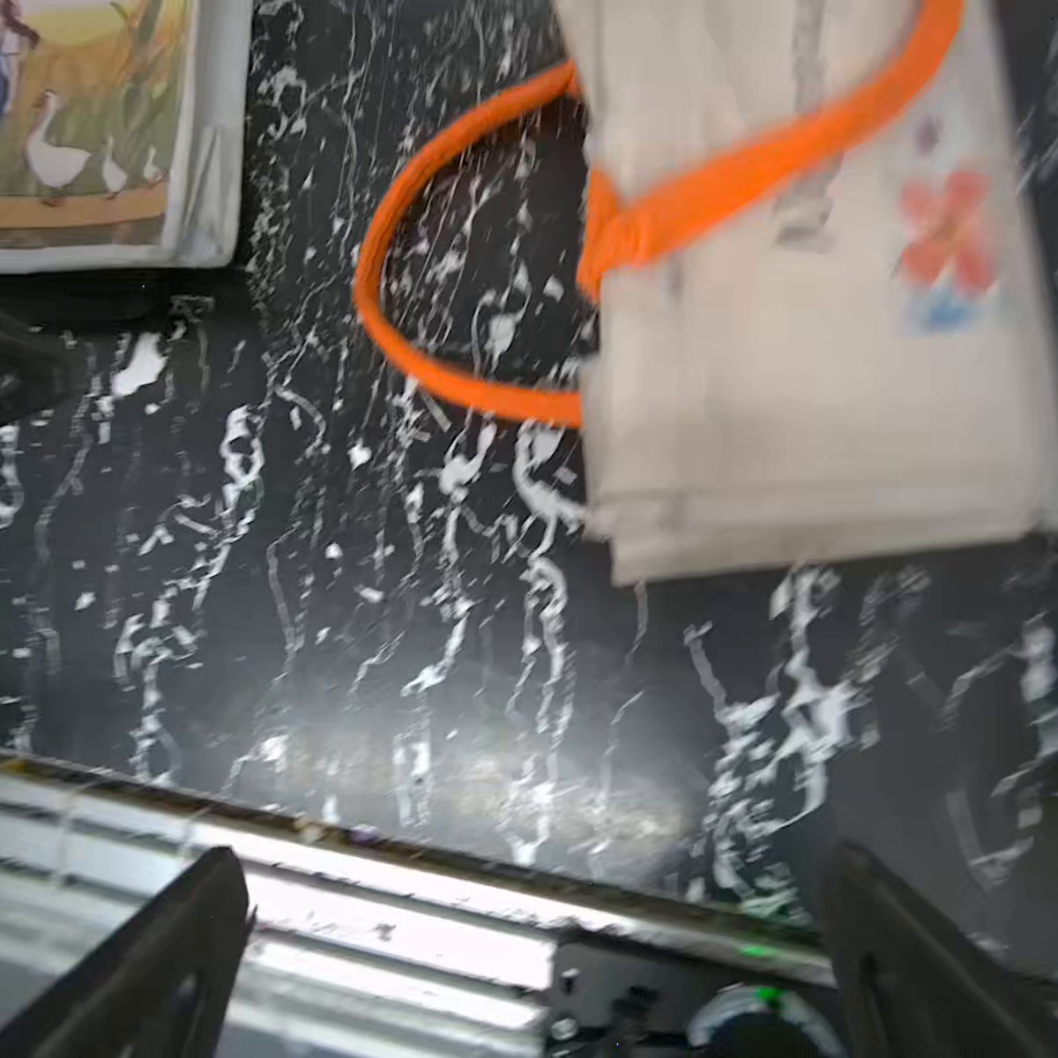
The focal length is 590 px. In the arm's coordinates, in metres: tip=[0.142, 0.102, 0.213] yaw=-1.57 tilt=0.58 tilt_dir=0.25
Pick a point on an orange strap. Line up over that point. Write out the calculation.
Orange strap: at (731, 182)
Where the gripper would land: (607, 687)
Gap right in the picture ≈ 0.050 m
Gap up in the picture ≈ 0.178 m
Picture right, in the arm's axes = (cos(yaw), sin(yaw)) = (cos(-1.57), sin(-1.57)) = (0.001, -1.000)
Picture up, in the arm's axes = (-sin(yaw), cos(yaw)) = (1.000, 0.001)
Move = gap right × picture right + gap up × picture up = 0.050 × (0.001, -1.000) + 0.178 × (1.000, 0.001) = (0.178, -0.050) m
Goal = tip + move = (0.142, 0.102) + (0.178, -0.050) = (0.320, 0.052) m
Distance to move = √(0.178² + (-0.050)²) = 0.185 m
Already lined up (within 0.02 m)? 0.185 ≥ 0.02, so no
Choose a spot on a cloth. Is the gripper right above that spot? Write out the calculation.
Cloth: at (824, 380)
Where the gripper would land: (607, 687)
Gap right in the picture ≈ 0.086 m
Gap up in the picture ≈ 0.118 m
Picture right, in the arm's axes = (cos(yaw), sin(yaw)) = (cos(-1.57), sin(-1.57)) = (0.001, -1.000)
Picture up, in the arm's axes = (-sin(yaw), cos(yaw)) = (1.000, 0.001)
Move = gap right × picture right + gap up × picture up = 0.086 × (0.001, -1.000) + 0.118 × (1.000, 0.001) = (0.118, -0.086) m
Goal = tip + move = (0.142, 0.102) + (0.118, -0.086) = (0.260, 0.016) m
Distance to move = √(0.118² + (-0.086)²) = 0.146 m
Lined up (within 0.02 m)? 0.146 ≥ 0.02, so no
